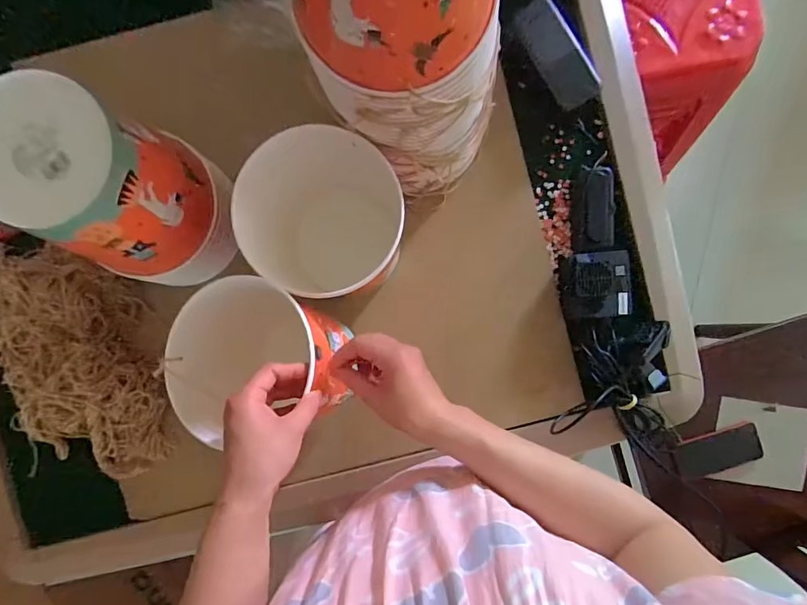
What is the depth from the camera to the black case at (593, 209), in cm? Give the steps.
Opposite edges: (592, 166), (592, 251)
True span parallel to the image plane ≈ 10.5 cm
Span in the image = 251 − 166 = 85 px
Focal length ≈ 450 px
Depth = focal length × true span / span in the image = 450 × 10.5 / 85 = 55.6 cm
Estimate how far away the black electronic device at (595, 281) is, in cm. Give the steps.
Opposite edges: (559, 285), (632, 285)
True span parallel to the image plane ≈ 8.8 cm
Span in the image = 632 − 559 = 73 px
Depth = focal length × true span / span in the image = 450 × 8.8 / 73 = 54.2 cm
